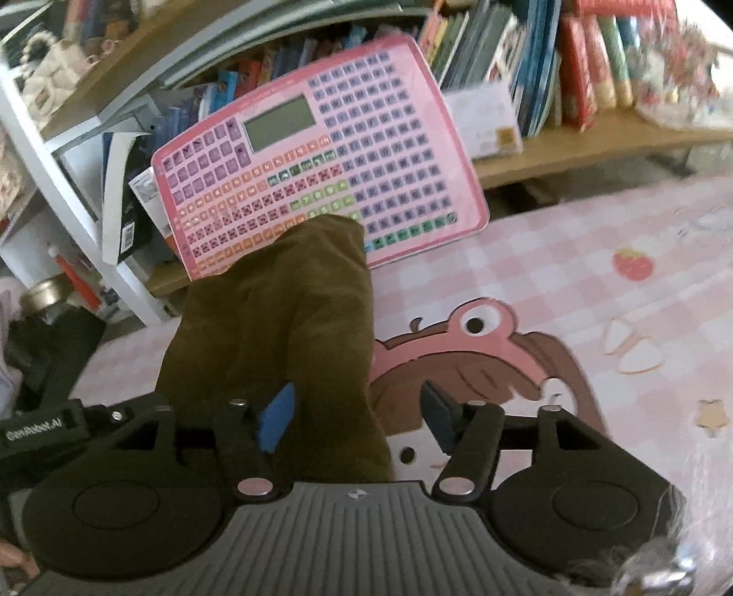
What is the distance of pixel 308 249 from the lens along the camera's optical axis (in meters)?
0.241

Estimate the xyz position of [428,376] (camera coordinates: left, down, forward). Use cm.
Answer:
(-4.8, 4.6, 21.5)

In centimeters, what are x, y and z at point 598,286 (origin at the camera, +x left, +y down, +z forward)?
(-17.9, -1.4, 20.4)

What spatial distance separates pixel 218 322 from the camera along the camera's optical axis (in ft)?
0.837

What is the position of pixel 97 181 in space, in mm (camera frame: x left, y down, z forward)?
(389, -189, 385)

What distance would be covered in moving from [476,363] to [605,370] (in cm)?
8.5

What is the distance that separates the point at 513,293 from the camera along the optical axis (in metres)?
0.235

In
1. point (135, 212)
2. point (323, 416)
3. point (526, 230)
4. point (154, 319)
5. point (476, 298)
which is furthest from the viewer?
point (154, 319)

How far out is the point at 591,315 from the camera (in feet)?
0.630

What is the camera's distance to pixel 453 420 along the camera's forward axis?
0.094m

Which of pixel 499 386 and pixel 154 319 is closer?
pixel 499 386

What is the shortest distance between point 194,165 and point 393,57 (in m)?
0.228

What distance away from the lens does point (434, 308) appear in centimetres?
25.5

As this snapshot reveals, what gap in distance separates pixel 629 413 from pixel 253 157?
364mm

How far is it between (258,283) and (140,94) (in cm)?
44.3

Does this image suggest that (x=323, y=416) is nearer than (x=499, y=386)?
Yes

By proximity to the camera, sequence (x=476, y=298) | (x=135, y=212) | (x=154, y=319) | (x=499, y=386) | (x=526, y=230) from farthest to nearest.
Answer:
(x=154, y=319) → (x=135, y=212) → (x=526, y=230) → (x=476, y=298) → (x=499, y=386)

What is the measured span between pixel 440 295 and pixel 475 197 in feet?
0.343

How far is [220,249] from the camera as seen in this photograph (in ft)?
1.088

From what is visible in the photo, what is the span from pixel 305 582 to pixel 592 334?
0.715 feet

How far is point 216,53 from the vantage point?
25.3 centimetres

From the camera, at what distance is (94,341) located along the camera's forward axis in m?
0.492
